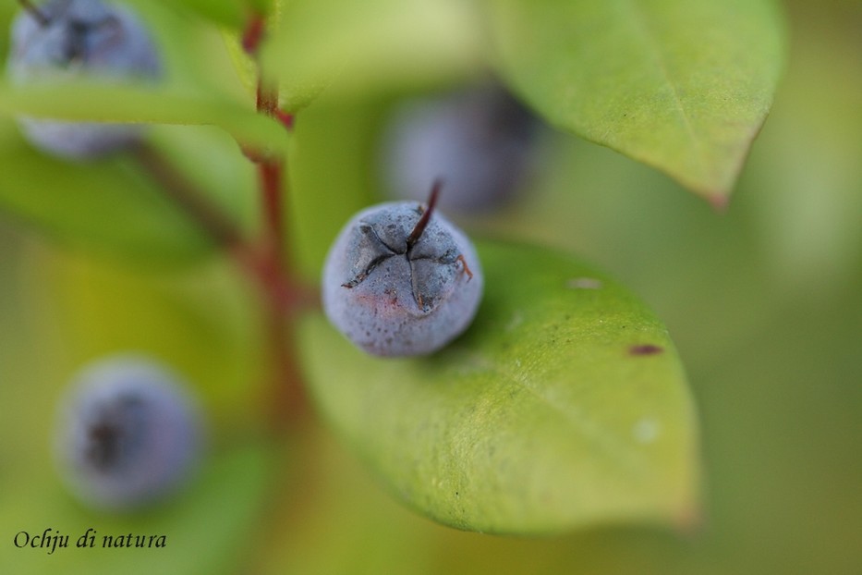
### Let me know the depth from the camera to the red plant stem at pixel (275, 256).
Around 3.1 inches.

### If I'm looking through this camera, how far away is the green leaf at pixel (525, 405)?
The green leaf at pixel (525, 405) sits about 2.4 inches away.

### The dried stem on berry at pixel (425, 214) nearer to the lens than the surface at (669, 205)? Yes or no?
Yes.

